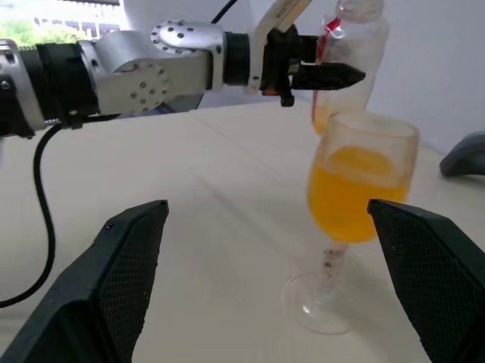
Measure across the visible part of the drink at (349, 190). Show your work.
Real size ~ 6.7 cm
Endpoints: (319, 226), (382, 153)
Size in the image = sqrt((382 - 319)**2 + (226 - 153)**2) = 96 px
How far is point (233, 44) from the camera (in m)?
0.259
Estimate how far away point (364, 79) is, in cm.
29.0
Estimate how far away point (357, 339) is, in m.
0.249
